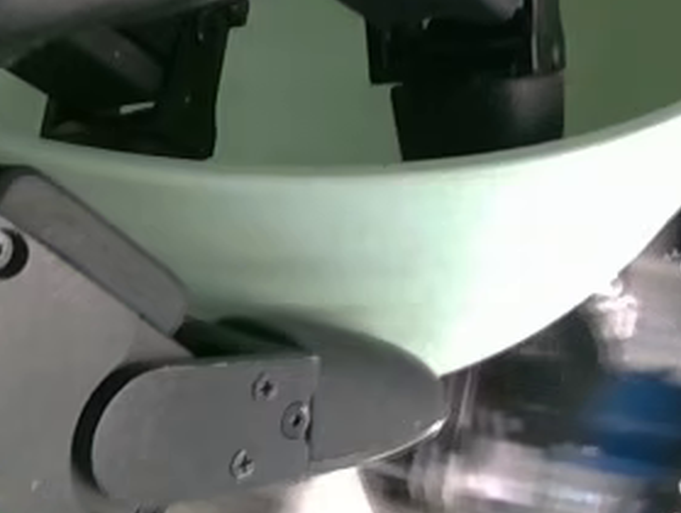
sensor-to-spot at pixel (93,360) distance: 9.3 centimeters
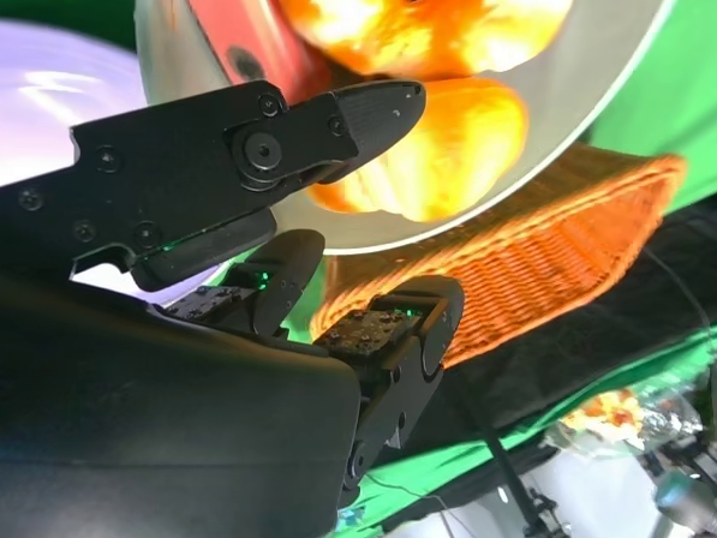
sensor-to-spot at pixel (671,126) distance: 43.0 centimeters
